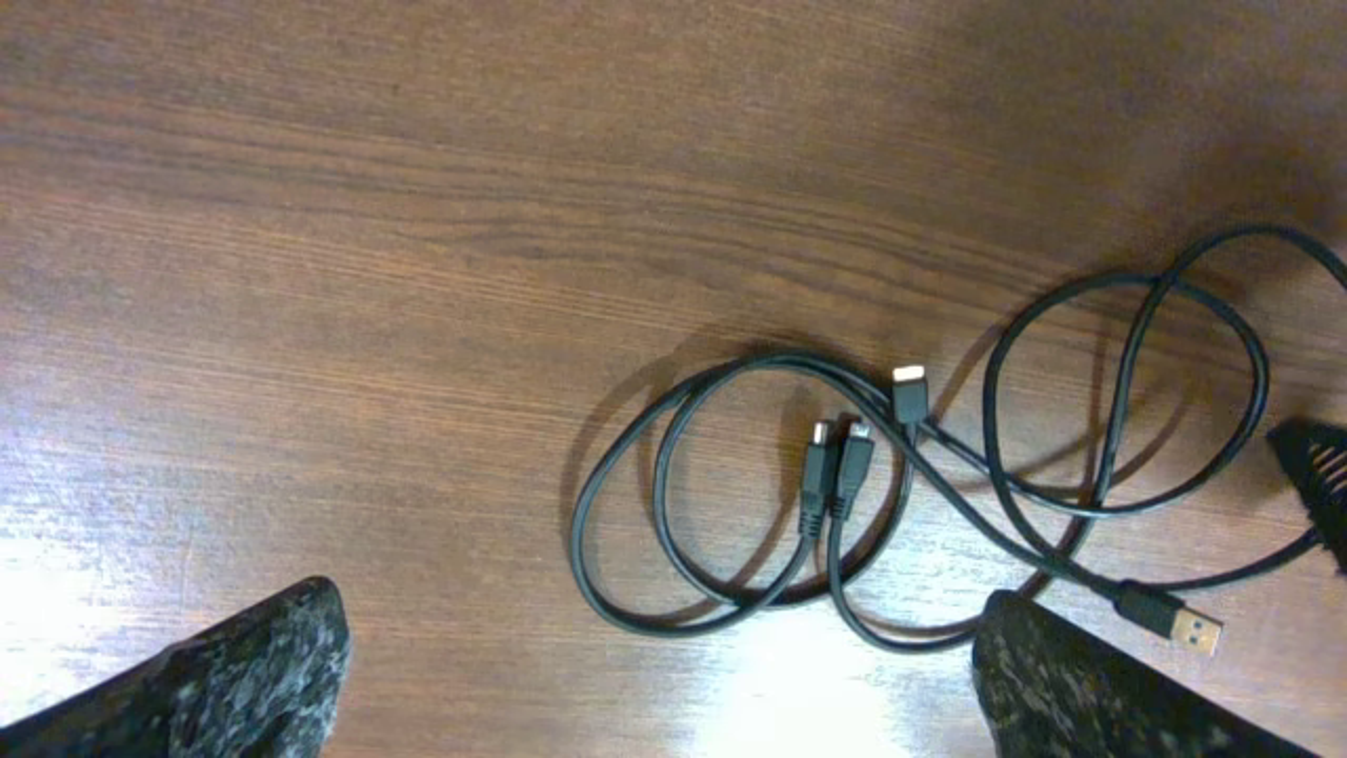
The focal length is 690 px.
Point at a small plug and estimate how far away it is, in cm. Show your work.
Position in the image: (857, 449)
Endpoints: (842, 521), (863, 425)
Size in the image = sqrt((863 - 842)**2 + (521 - 425)**2) = 98 px
True size ~ 4.4 cm
Depth = focal length * true size / size in the image = 690 * 4.4 / 98 = 31.0 cm
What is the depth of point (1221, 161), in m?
0.312
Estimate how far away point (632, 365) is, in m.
0.285
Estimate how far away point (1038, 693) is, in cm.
8.2
